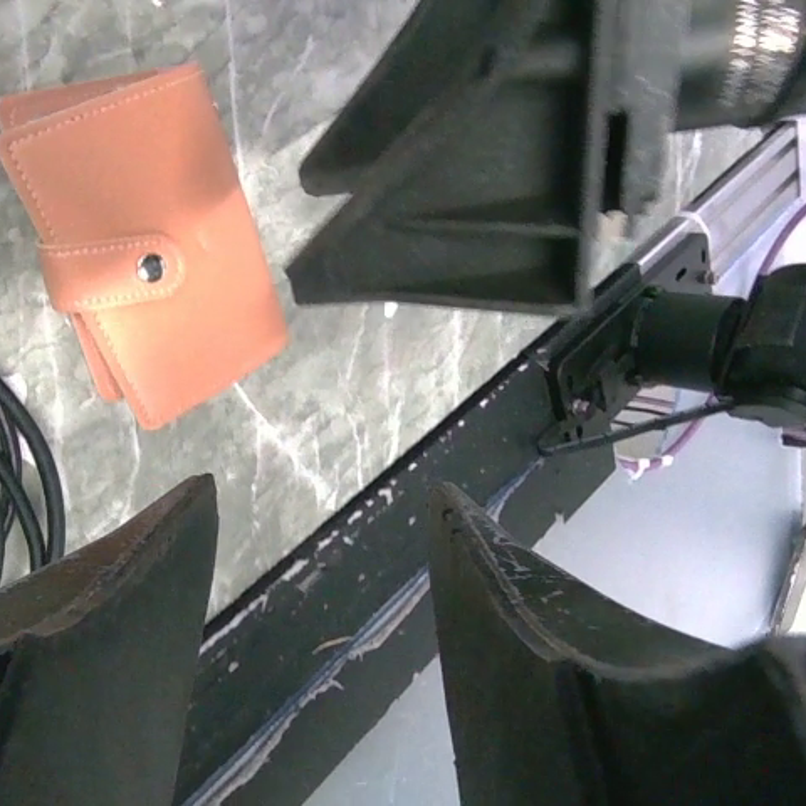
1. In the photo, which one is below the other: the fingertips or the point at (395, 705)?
the point at (395, 705)
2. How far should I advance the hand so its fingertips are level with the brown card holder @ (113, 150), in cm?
12.4 cm
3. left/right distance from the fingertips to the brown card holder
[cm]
left: 6.9 cm
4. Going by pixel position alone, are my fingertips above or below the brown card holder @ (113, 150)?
below
